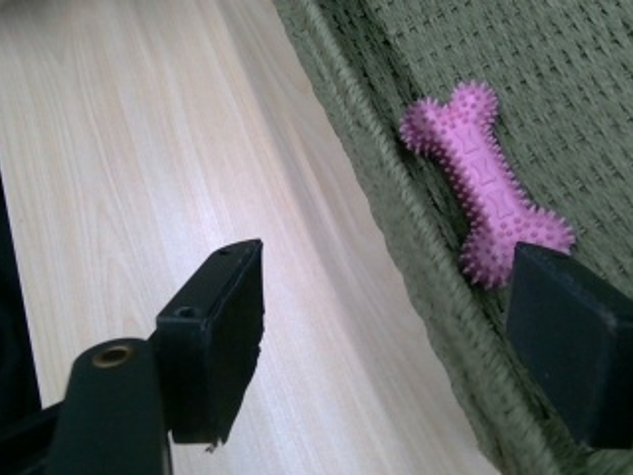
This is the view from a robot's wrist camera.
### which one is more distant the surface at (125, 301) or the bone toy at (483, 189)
The surface at (125, 301)

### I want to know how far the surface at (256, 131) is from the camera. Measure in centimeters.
30.3 cm

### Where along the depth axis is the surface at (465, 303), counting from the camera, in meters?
0.130 m

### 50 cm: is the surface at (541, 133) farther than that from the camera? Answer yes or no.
No

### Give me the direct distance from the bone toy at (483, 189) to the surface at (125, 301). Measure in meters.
0.233 m

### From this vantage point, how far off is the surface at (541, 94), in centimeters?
26.2 cm

